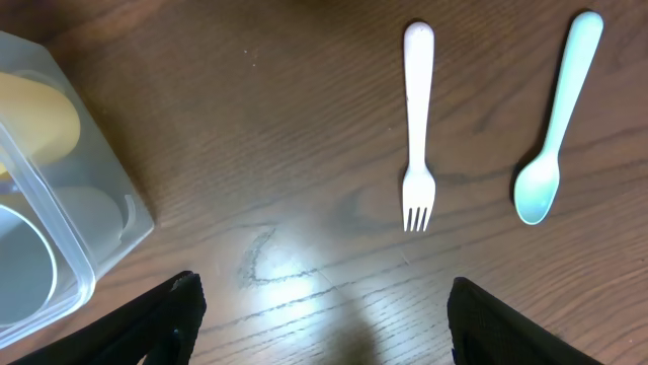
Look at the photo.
<question>How big is the sideways gap from the hand to the fork at pixel (417, 121), and which way in millimeters?</question>
<answer>73 mm right.</answer>
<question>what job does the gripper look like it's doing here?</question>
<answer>It looks like it's tidying up the fork and spoon, maybe into the clear bin.</answer>
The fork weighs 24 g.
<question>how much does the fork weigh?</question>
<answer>24 g</answer>
<question>How far forward of the tool tip is the fork at pixel (417, 121), along the tool axis in millimeters?</question>
<answer>Something like 176 mm.</answer>
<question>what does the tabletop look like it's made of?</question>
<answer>wood, or a wood-look surface</answer>
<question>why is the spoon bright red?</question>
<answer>it isn't, it's pale mint green</answer>
<question>What vertical correction in the tool frame aligns the tool tip with the fork at pixel (417, 121) in millimeters?</question>
<answer>Looks like 9 mm up.</answer>
